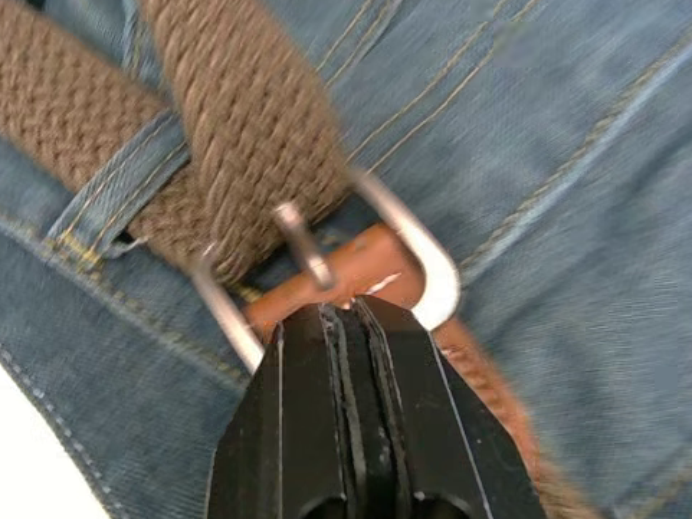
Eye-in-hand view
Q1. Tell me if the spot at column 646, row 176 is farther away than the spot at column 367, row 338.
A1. yes

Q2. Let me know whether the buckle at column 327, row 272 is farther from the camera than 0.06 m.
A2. yes

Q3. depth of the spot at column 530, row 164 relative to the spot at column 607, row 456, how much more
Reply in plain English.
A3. The spot at column 530, row 164 is farther from the camera than the spot at column 607, row 456 by 0.024 m.

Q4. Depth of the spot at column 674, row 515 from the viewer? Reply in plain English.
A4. From the lens, the spot at column 674, row 515 is about 0.101 m away.

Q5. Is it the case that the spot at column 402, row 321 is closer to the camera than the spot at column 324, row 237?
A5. yes

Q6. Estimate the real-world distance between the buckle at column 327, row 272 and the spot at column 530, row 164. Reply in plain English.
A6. The distance from the buckle at column 327, row 272 to the spot at column 530, row 164 is 0.058 m.

